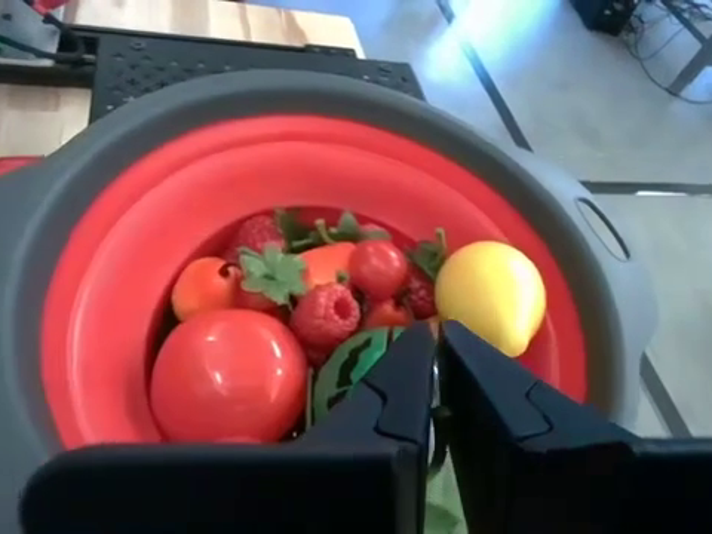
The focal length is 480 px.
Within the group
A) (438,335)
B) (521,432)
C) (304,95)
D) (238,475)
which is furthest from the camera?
(304,95)

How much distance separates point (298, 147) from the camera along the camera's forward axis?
0.217 metres

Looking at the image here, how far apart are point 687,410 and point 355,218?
161.1 centimetres

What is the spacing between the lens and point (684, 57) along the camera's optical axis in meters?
2.653

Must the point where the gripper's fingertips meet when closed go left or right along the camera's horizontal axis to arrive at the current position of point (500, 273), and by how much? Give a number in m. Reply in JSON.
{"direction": "right", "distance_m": 0.035}

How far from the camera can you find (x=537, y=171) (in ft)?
0.677

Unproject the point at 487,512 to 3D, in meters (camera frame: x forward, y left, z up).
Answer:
(0.071, -0.020, -0.037)

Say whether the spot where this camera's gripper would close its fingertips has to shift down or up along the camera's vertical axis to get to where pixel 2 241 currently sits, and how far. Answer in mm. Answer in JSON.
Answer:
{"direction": "up", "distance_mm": 25}

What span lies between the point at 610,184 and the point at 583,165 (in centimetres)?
13.8

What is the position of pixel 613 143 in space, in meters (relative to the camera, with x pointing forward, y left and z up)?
(2.134, -1.196, 0.576)

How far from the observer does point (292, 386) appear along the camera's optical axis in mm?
166

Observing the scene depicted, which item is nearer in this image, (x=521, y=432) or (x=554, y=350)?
(x=521, y=432)

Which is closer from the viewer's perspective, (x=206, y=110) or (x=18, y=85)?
(x=206, y=110)

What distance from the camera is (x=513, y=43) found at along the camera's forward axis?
245.4cm

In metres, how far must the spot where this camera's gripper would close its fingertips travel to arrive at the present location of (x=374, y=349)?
0.058

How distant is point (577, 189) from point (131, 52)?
279mm

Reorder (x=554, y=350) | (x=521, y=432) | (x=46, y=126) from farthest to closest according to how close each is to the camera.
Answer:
(x=46, y=126) → (x=554, y=350) → (x=521, y=432)

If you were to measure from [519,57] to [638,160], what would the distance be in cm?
79.6

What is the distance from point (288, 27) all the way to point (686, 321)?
5.476 feet

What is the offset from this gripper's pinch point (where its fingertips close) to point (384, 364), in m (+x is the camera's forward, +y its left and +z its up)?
(-0.027, 0.015, 0.002)

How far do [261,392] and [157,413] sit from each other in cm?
3.7

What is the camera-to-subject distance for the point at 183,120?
18.4 centimetres

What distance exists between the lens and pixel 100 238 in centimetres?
16.6

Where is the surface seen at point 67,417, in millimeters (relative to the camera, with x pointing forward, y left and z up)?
(135, 76, -40)

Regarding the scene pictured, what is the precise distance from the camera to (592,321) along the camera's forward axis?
17.4 centimetres

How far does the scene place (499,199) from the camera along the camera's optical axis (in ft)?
0.698
